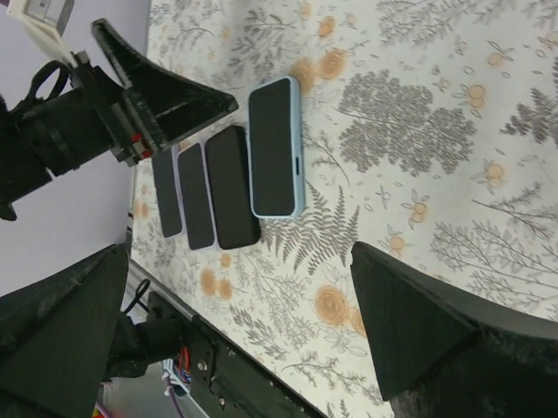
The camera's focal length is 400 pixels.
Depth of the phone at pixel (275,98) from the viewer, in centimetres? The depth is 43.0 cm.
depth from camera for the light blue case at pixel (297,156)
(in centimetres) 41.4 cm from the camera.
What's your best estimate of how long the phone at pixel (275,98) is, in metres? 0.150 m end to end.
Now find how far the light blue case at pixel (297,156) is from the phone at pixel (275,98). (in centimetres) Straight line: 7.0 cm.
